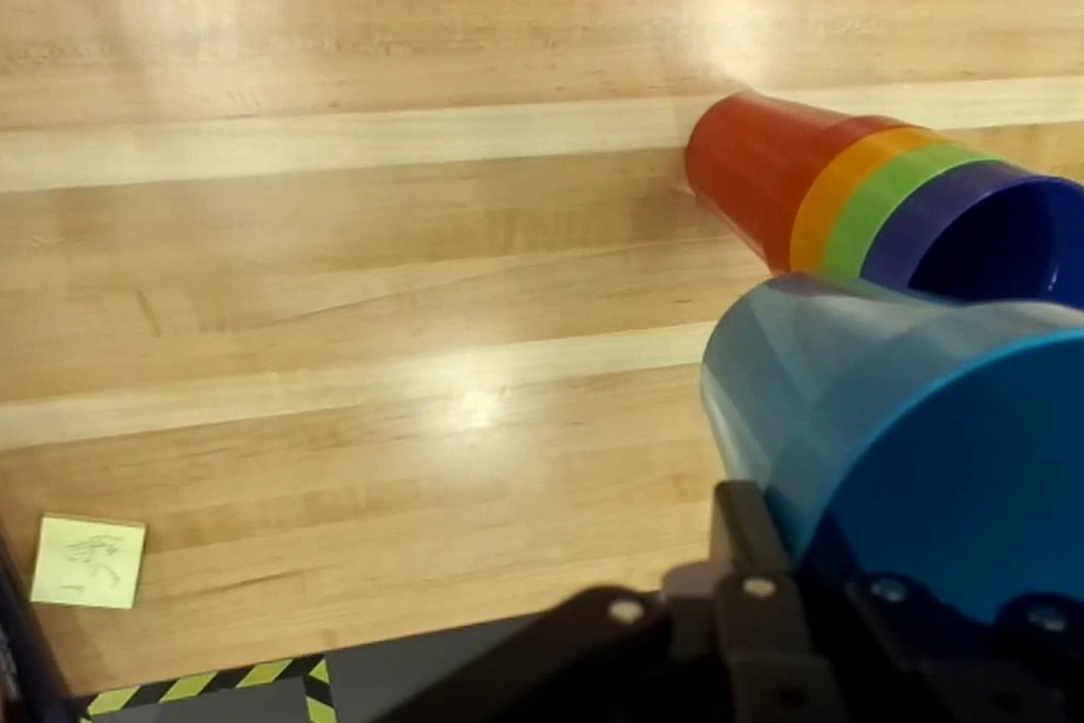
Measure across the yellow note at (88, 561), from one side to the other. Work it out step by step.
True span ≈ 4.9 cm
Opposite edges: (84, 605), (92, 521)
Span in pixels = √((92 - 84)² + (605 - 521)²) = 84 px
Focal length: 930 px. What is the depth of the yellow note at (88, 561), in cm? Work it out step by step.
Depth = focal length · true span / span in pixels = 930 · 4.9 / 84 = 54.2 cm
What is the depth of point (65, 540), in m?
0.508
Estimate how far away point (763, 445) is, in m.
0.175
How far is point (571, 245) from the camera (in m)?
0.517
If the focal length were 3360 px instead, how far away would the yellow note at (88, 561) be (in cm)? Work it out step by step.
Depth = focal length · true span / span in pixels = 3360 · 4.9 / 84 = 196.0 cm
